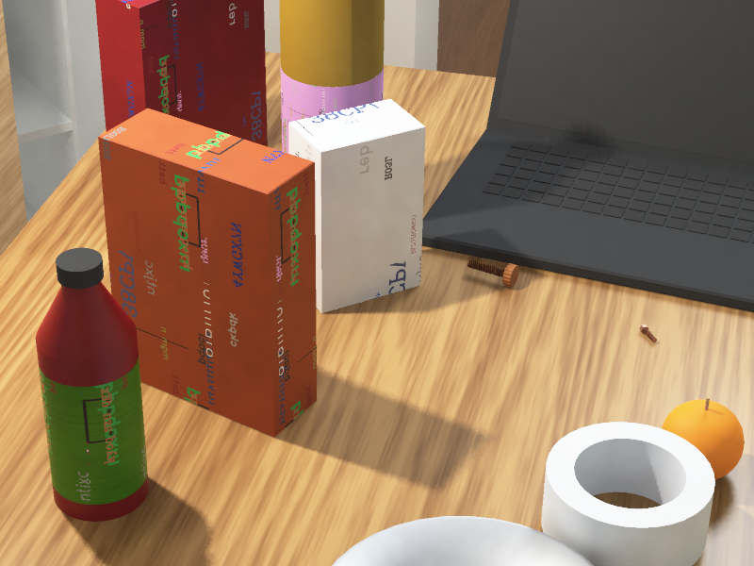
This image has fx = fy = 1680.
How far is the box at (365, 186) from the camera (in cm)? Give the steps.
Real size ≈ 16.1 cm
Endpoints: (352, 107), (384, 295)
Apparent size = √((384 − 352)² + (295 − 107)²) = 191 px
Depth = focal length × real size ÷ apparent size = 1680 × 16.1 ÷ 191 = 141.6 cm
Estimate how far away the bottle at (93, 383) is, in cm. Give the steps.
Real size ≈ 6.5 cm
Endpoints: (41, 389), (140, 379)
Apparent size = √((140 − 41)² + (389 − 379)²) = 100 px
Depth = focal length × real size ÷ apparent size = 1680 × 6.5 ÷ 100 = 109.2 cm
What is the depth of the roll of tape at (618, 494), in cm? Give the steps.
Real size ≈ 11.2 cm
Endpoints: (544, 488), (712, 502)
Apparent size = √((712 − 544)² + (502 − 488)²) = 169 px
Depth = focal length × real size ÷ apparent size = 1680 × 11.2 ÷ 169 = 111.3 cm
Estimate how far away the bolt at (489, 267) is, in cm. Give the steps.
Real size ≈ 4.6 cm
Endpoints: (468, 260), (517, 277)
Apparent size = √((517 − 468)² + (277 − 260)²) = 52 px
Depth = focal length × real size ÷ apparent size = 1680 × 4.6 ÷ 52 = 148.6 cm
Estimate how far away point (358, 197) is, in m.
1.352
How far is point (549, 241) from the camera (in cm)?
147.4
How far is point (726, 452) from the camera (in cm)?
118.3
